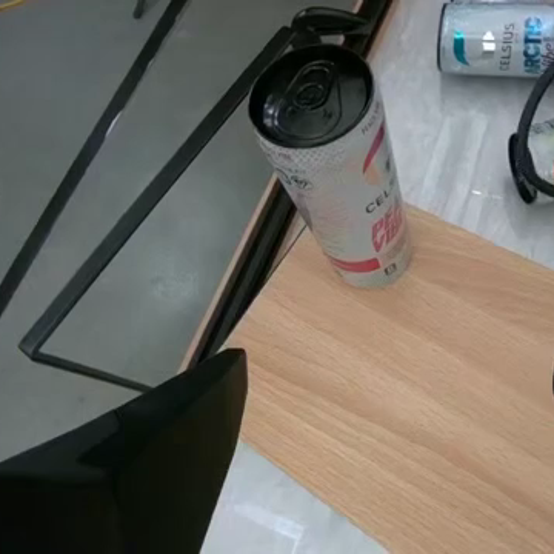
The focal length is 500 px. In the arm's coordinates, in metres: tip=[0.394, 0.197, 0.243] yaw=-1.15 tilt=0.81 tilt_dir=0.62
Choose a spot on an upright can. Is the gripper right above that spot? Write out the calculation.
Upright can: at (333, 166)
Going straight down, the gripper lands at: (442, 458)
Gap right in the image ~ -0.031 m
Gap up in the image ~ 0.103 m
Image right, in the arm's axes = (cos(yaw), sin(yaw)) = (cos(-1.15), sin(-1.15)) = (0.408, -0.913)
Image up, in the arm's axes = (-sin(yaw), cos(yaw)) = (0.913, 0.408)
Move = gap right * image right + gap up * image up = -0.031 * (0.408, -0.913) + 0.103 * (0.913, 0.408) = (0.081, 0.070) m
Goal = tip + move = (0.394, 0.197) + (0.081, 0.070) = (0.475, 0.267) m
Distance to move = sqrt(0.081**2 + 0.070**2) = 0.107 m
Lined up (within 0.02 m)? 0.107 >= 0.02, so no
